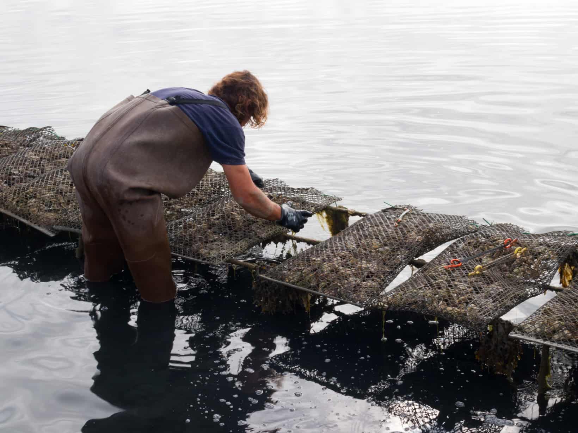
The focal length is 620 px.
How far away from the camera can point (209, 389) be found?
410 cm

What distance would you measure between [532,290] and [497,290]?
25cm

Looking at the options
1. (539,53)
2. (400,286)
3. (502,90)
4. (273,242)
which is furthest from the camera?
(539,53)

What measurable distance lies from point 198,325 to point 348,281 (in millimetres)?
1274

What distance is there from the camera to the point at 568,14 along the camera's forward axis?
2770 centimetres

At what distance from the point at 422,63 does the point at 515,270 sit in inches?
544

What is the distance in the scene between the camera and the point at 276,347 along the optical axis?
180 inches

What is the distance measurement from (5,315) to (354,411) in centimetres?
305

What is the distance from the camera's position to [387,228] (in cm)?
521

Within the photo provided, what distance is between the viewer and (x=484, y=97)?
13.0m

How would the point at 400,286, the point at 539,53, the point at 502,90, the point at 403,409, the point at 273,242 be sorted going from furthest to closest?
the point at 539,53
the point at 502,90
the point at 273,242
the point at 400,286
the point at 403,409

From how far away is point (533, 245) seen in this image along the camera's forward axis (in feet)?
15.6

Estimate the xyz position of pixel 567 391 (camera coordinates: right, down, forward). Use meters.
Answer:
(1.74, 1.10, 3.86)

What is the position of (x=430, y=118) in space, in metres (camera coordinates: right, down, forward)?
(2.68, -1.86, 11.66)

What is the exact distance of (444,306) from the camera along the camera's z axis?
4172 millimetres

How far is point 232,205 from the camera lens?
581cm

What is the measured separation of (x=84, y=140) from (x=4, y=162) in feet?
10.5

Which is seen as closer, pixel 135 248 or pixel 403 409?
pixel 403 409

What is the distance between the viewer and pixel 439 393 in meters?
3.97

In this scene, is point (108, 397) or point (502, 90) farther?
point (502, 90)

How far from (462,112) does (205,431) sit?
9600 millimetres

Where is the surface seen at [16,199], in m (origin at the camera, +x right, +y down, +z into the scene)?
(-2.84, -0.17, 6.43)

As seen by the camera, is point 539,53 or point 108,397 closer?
point 108,397
